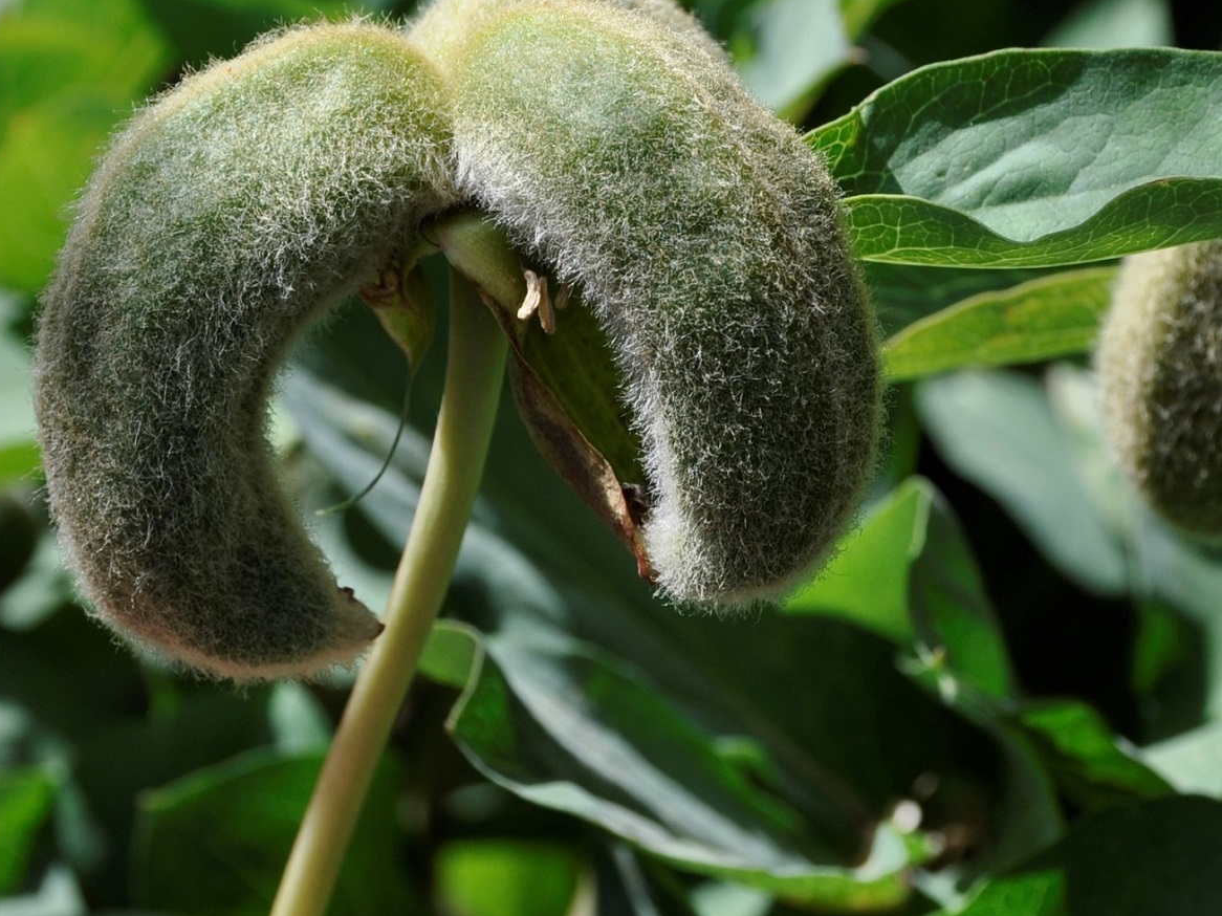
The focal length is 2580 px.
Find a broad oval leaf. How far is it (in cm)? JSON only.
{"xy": [652, 775], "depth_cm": 21.3}
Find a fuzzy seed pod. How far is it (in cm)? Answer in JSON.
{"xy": [671, 256], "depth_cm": 15.4}
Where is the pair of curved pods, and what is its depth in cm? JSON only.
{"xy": [359, 192], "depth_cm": 15.8}
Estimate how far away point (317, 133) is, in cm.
15.9
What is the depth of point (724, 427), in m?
0.15
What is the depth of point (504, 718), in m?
0.20
